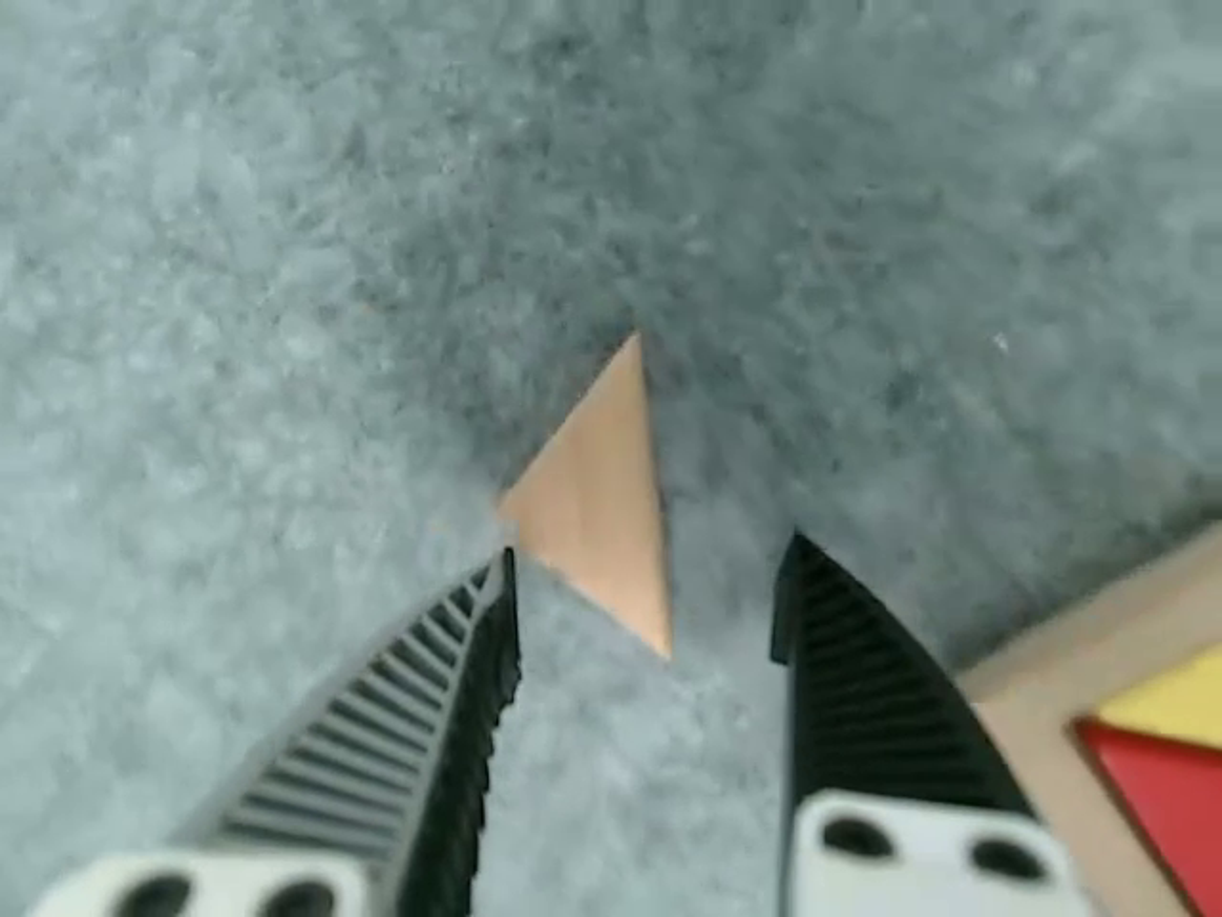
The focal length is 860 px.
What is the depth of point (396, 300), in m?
0.138
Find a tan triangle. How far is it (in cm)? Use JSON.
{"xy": [594, 501], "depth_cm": 13.7}
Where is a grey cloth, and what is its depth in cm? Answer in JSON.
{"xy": [289, 230], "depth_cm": 13.8}
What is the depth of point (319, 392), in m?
0.142
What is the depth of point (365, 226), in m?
0.136
